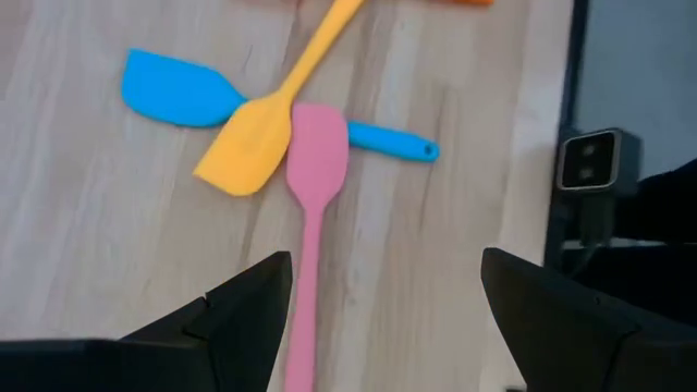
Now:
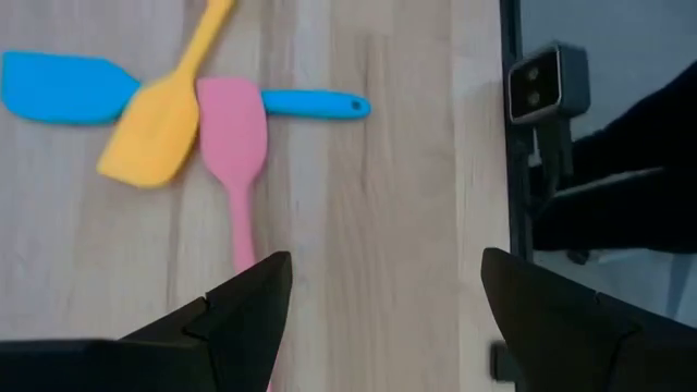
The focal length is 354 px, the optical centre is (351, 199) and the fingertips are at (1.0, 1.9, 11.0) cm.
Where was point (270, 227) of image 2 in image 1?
[333, 248]
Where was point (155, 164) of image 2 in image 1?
[245, 177]
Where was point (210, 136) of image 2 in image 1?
[297, 157]
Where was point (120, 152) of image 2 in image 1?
[217, 161]
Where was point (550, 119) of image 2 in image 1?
[599, 195]
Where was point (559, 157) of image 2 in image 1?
[599, 231]
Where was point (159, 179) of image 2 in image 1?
[247, 190]
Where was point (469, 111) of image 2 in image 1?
[522, 170]
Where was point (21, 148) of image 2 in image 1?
[128, 140]
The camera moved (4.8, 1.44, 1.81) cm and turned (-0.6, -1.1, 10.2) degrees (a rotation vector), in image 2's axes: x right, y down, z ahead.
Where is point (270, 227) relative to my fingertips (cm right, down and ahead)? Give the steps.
Same point in image 1: (333, 248)
Lens distortion: small
With the camera's turn undone = (333, 248) rotated by (0.6, 1.1, -10.2) degrees = (348, 246)
Disparity in x = 348 - 270 = 78 px
Pixels from centre = 348 - 351 = -3 px
Depth = (focal length × move right - pixels from centre × move ahead) / disparity = (354 × 4.8 - (-3) × 1.81) / 78 = (1699.2 - (-5.43)) / 78 = 1704.63 / 78 = 21.9 cm
Right of the camera = (x - centre x) × depth / focal length = (270 - 351) × 21.9 / 354 = -5.0 cm
Down from the camera = (y - centre y) × depth / focal length = (227 - 199) × 21.9 / 354 = 1.7 cm
Offset = (right, down, depth) - fingertips = (-5.0, 1.7, 21.9) - (1.0, 1.9, 11.0) = (-6.0, -0.2, 10.9) cm
Is that point where the fingertips would close? no
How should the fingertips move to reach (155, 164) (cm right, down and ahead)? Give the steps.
Same point in image 1: (245, 177)
Lens distortion: small
With the camera's turn undone = (245, 177) rotated by (0.6, 1.1, -10.2) degrees = (250, 192)
Disparity in x = 250 - 155 = 95 px
Pixels from centre = 250 - 351 = -101 px
Depth = (focal length × move right - pixels from centre × move ahead) / disparity = (354 × 4.8 - (-101) × 1.81) / 95 = (1699.2 - (-182.81)) / 95 = 1882.01 / 95 = 19.8 cm
Right of the camera = (x - centre x) × depth / focal length = (155 - 351) × 19.8 / 354 = -11.0 cm
Down from the camera = (y - centre y) × depth / focal length = (164 - 199) × 19.8 / 354 = -2.0 cm
Offset = (right, down, depth) - fingertips = (-11.0, -2.0, 19.8) - (1.0, 1.9, 11.0) = (-12.0, -3.9, 8.8) cm
Is that point where the fingertips would close? no
